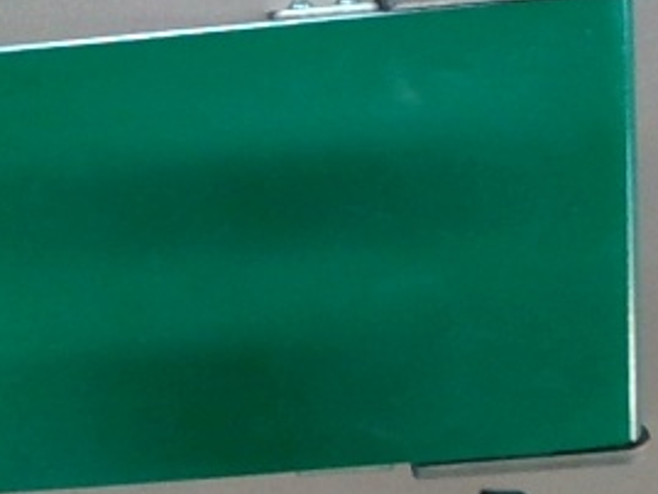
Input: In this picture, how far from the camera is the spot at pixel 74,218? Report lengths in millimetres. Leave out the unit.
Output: 298
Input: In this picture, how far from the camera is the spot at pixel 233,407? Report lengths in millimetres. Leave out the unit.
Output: 316
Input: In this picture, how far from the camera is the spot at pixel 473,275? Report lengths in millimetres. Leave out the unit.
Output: 310
